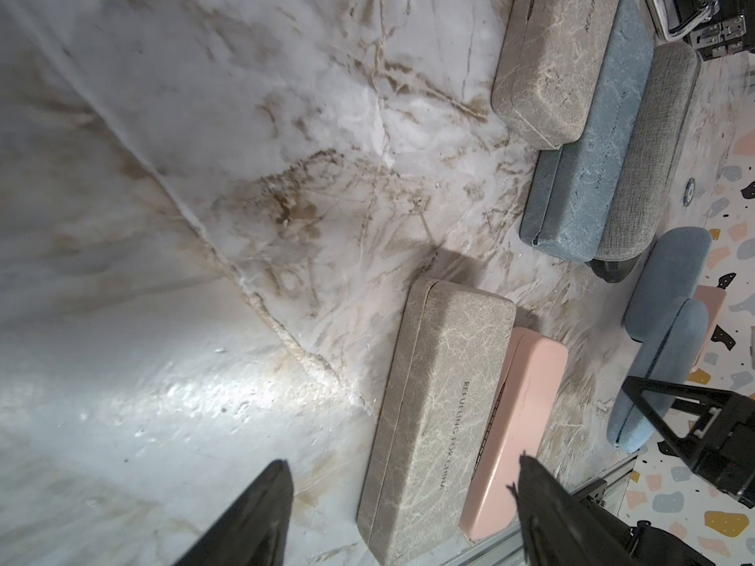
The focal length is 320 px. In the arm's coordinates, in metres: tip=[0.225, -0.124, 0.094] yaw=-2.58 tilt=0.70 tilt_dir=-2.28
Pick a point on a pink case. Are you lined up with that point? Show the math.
Pink case: pixel (537, 356)
Going straight down, the gripper lands at: (299, 366)
Error right in the picture ≈ 0.169 m
Error up in the picture ≈ -0.035 m, after correcting for the viewing angle (in raw pixels, the point is above the landing spot)
Picture right, in the arm's axes = (cos(yaw), sin(yaw)) = (cos(-2.58), sin(-2.58)) = (-0.846, -0.533)
Picture up, in the arm's axes = (-sin(yaw), cos(yaw)) = (0.533, -0.846)
Move = error right × picture right + error up × picture up = 0.169 × (-0.846, -0.533) + (-0.035) × (0.533, -0.846) = (-0.162, -0.060) m
New position = tip + move = (0.225, -0.124) + (-0.162, -0.060) = (0.063, -0.184) m
Length of the move = √((-0.162)² + (-0.060)²) = 0.173 m
Lined up (within 0.02 m)? 0.173 ≥ 0.02, so no
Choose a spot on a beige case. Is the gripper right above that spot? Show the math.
Beige case: pixel (458, 321)
Going straight down, the gripper lands at: (299, 366)
Error right in the picture ≈ 0.075 m
Error up in the picture ≈ 0.014 m
Picture right, in the arm's axes = (cos(yaw), sin(yaw)) = (cos(-2.58), sin(-2.58)) = (-0.846, -0.533)
Picture up, in the arm's axes = (-sin(yaw), cos(yaw)) = (0.533, -0.846)
Move = error right × picture right + error up × picture up = 0.075 × (-0.846, -0.533) + 0.014 × (0.533, -0.846) = (-0.056, -0.052) m
New position = tip + move = (0.225, -0.124) + (-0.056, -0.052) = (0.169, -0.176) m
Length of the move = √((-0.056)² + (-0.052)²) = 0.076 m
Lined up (within 0.02 m)? 0.076 ≥ 0.02, so no
